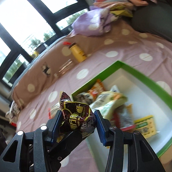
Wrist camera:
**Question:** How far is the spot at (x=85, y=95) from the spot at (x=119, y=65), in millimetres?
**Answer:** Looks like 154 millimetres.

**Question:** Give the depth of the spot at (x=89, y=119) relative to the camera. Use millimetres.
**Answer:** Looks like 86 millimetres.

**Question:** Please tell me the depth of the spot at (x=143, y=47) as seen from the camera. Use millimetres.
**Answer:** It's about 338 millimetres away.

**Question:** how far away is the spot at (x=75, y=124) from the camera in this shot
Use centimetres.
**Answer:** Roughly 8.3 centimetres.

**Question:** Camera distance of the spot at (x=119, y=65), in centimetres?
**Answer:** The depth is 26.1 centimetres.

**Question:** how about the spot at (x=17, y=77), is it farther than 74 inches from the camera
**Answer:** No.

